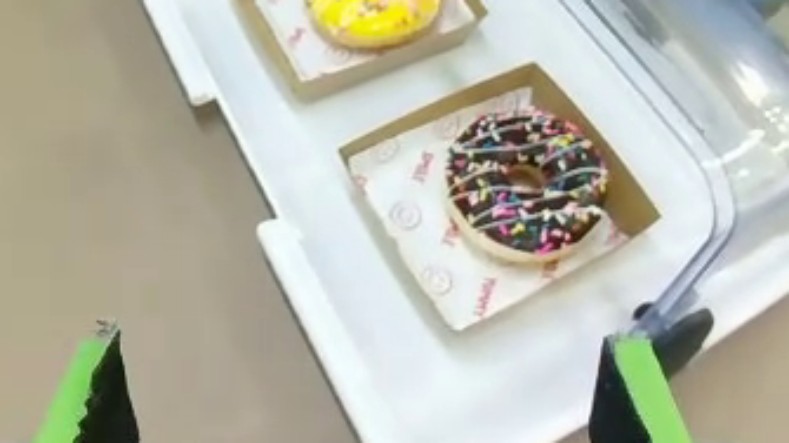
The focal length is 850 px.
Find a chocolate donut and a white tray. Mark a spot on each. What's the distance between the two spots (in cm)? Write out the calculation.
Chocolate donut: at (526, 175), depth ≈ 46.2 cm
White tray: at (446, 408), depth ≈ 42.1 cm
Difference across the image ≈ 12.9 cm
Depth difference = 46.2 - 42.1 = 4.1 cm
Straight-line distance = sqrt(difference across the image^2 + depth difference^2) = sqrt(12.9^2 + 4.1^2) = 13.5 cm
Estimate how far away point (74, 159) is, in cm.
52.9
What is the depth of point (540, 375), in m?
0.420
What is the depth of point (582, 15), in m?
0.339
